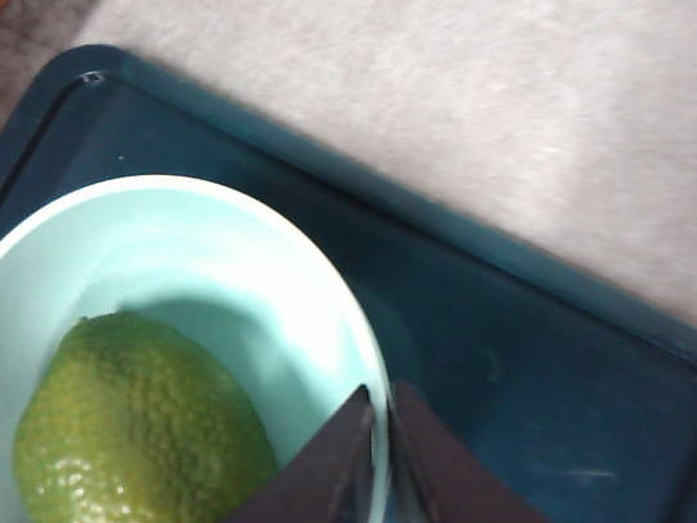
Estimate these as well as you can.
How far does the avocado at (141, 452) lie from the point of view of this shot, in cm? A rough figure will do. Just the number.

13

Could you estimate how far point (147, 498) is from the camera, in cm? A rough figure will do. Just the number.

12

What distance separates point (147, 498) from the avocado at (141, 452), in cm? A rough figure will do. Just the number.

1

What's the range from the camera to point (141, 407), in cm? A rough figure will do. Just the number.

13

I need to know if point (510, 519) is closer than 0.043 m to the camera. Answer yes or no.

no

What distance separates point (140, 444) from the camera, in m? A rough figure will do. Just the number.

0.13

